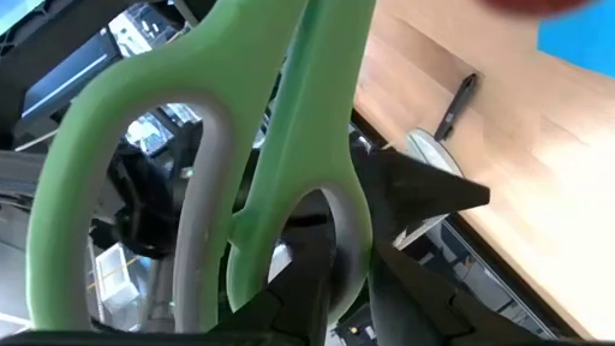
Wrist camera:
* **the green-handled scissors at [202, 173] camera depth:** 9.1 centimetres
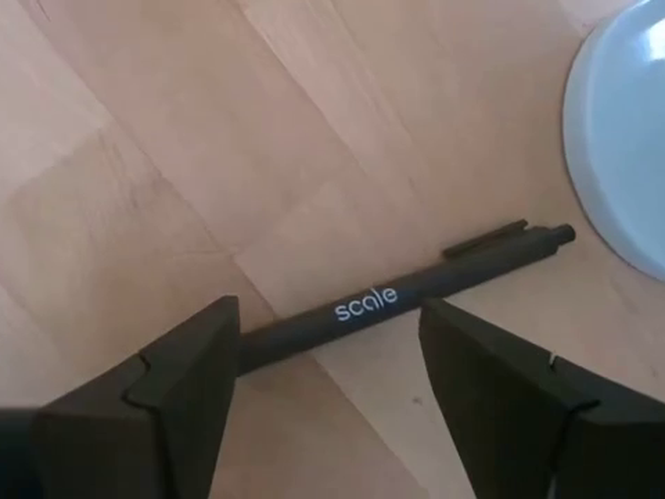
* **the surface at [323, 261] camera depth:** 12.8 centimetres
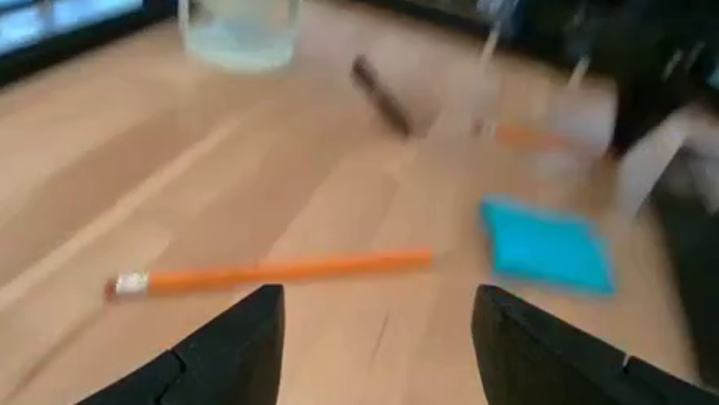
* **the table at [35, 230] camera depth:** 26.6 centimetres
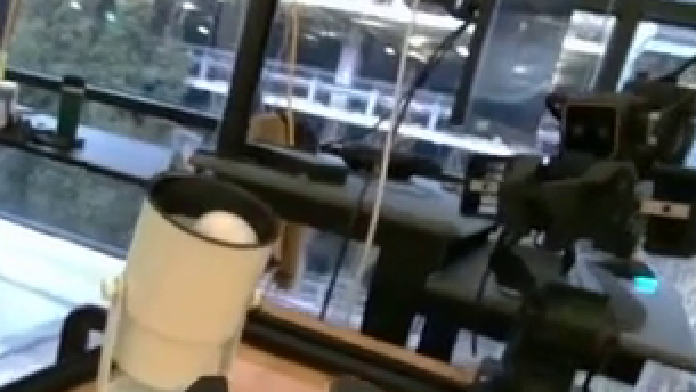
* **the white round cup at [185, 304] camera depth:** 51.6 centimetres
